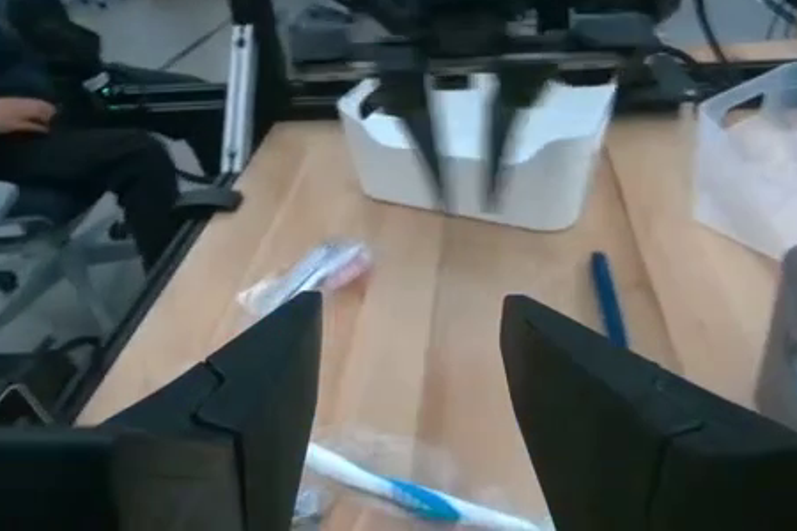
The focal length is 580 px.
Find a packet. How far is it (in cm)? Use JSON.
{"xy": [312, 273], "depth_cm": 39.4}
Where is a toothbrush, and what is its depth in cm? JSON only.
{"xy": [378, 492], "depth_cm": 26.6}
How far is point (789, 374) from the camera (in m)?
0.25
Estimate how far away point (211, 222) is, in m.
0.48
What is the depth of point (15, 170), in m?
0.70
